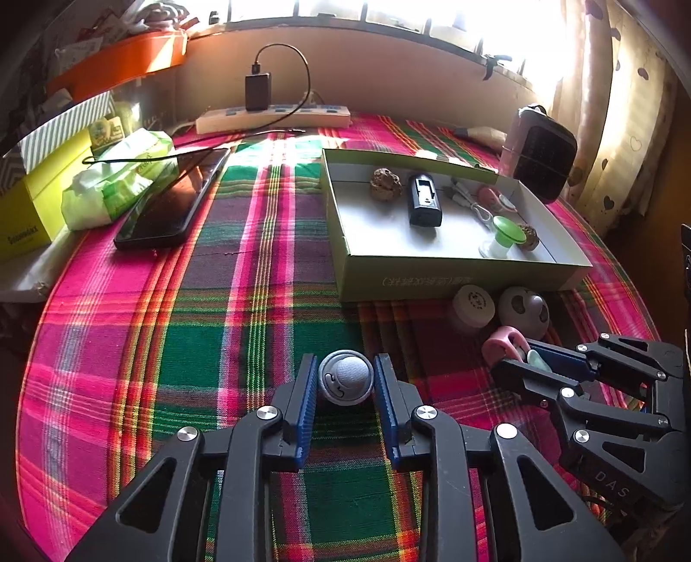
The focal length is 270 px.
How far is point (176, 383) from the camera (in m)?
0.111
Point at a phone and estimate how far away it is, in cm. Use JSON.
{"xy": [173, 203], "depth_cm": 19.1}
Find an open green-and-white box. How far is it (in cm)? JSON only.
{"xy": [432, 272], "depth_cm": 14.0}
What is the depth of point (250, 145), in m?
0.292
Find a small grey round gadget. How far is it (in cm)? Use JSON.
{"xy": [346, 377], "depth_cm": 9.8}
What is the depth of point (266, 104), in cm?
33.8
